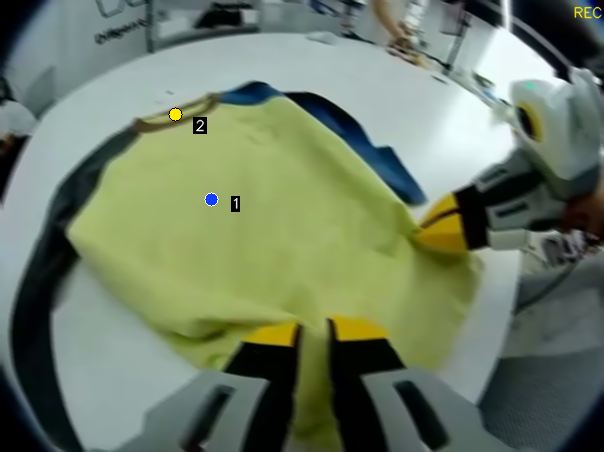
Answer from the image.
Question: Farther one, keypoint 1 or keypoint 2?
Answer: keypoint 2

